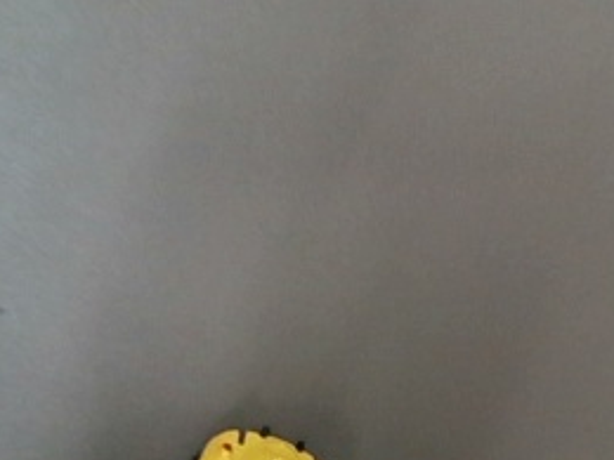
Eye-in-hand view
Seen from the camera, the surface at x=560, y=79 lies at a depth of 0.294 meters.
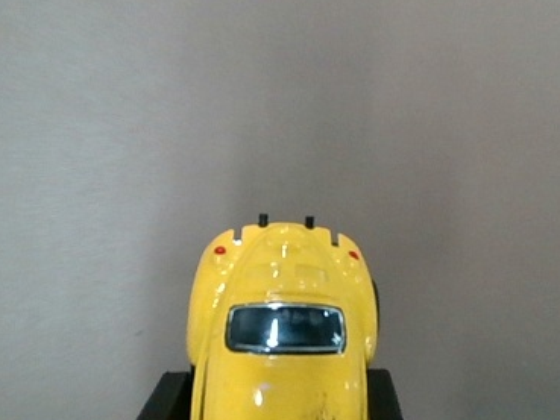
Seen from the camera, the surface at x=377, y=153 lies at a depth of 0.272 meters.
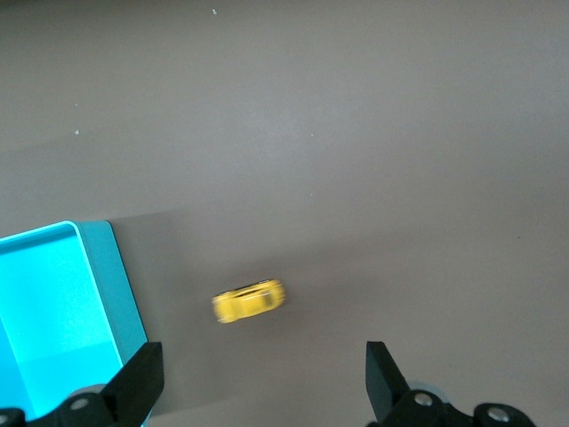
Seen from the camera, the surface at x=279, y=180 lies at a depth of 0.541 meters.
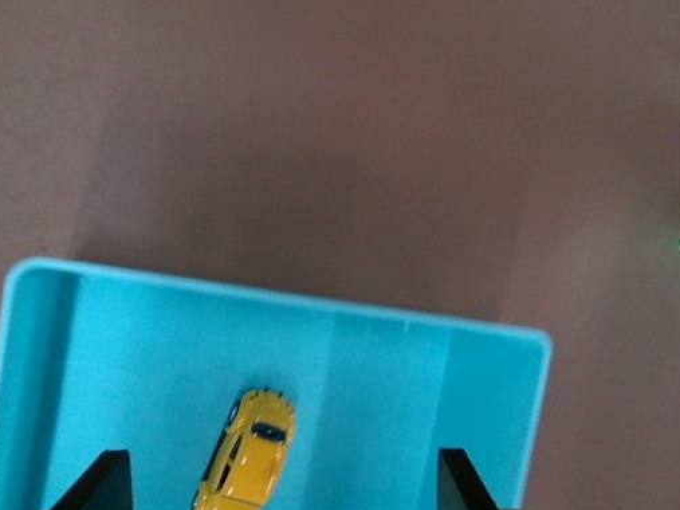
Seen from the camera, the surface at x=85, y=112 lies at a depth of 0.322 meters.
